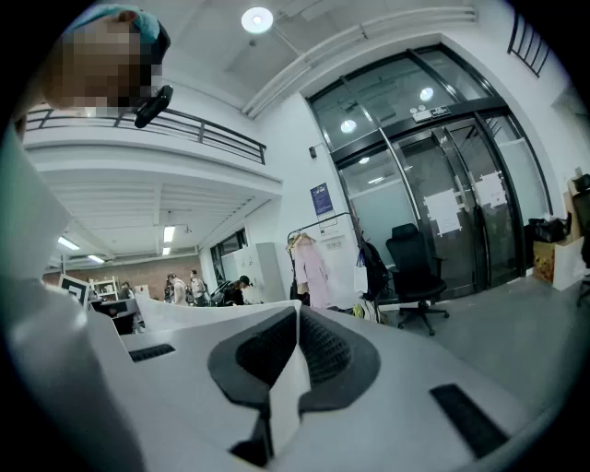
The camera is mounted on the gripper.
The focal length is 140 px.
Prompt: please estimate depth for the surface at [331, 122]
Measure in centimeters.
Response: about 233.5 centimeters

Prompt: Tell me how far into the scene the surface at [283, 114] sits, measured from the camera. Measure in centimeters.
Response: about 250.3 centimeters

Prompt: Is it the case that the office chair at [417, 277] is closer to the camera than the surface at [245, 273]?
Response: yes

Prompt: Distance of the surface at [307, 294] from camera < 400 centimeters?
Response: yes

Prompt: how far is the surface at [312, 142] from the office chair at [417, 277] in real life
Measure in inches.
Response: about 105.1 inches

